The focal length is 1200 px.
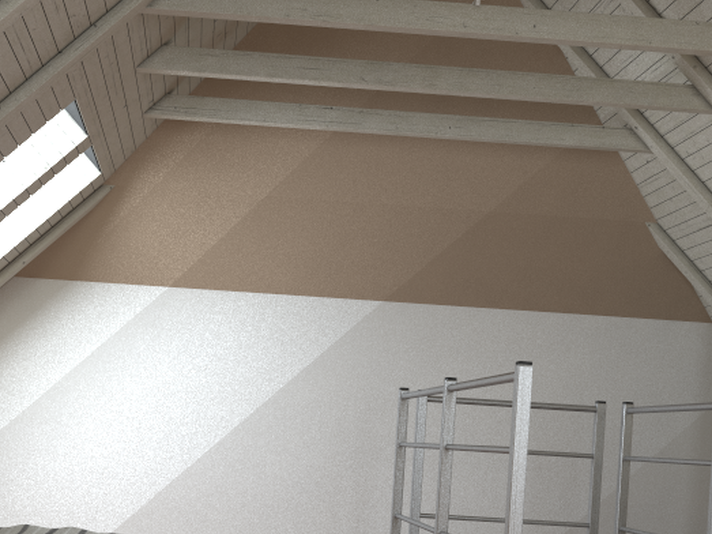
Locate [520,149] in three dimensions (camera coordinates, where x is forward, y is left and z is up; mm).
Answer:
(5409, -704, 496)

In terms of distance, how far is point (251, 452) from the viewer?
18.2 feet

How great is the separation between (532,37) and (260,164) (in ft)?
5.90

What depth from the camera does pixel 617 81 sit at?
448cm

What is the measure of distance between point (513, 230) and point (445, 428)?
7.47 feet

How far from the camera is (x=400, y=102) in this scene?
17.3ft

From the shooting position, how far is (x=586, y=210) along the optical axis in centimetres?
557

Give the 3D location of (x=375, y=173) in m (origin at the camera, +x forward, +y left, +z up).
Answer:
(5.41, -0.08, 0.40)

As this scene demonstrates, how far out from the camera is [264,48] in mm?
5100

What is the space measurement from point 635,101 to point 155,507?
8.91 ft

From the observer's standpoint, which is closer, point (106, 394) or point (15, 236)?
point (15, 236)

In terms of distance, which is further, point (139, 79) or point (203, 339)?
point (203, 339)

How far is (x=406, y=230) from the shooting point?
555cm

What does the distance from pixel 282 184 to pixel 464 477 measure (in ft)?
5.30

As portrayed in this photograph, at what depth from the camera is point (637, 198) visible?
18.3 ft

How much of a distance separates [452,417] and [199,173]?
7.47ft

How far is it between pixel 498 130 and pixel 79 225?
1886 mm

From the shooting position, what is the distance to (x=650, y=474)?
5778mm

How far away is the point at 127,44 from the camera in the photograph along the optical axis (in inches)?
157

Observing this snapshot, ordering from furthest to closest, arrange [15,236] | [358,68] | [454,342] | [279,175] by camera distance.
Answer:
1. [454,342]
2. [279,175]
3. [15,236]
4. [358,68]

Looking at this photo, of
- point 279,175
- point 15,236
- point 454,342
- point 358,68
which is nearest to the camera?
point 358,68

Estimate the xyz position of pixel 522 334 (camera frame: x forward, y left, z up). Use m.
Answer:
(5.79, -0.78, -0.33)

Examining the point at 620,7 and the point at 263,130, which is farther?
the point at 263,130
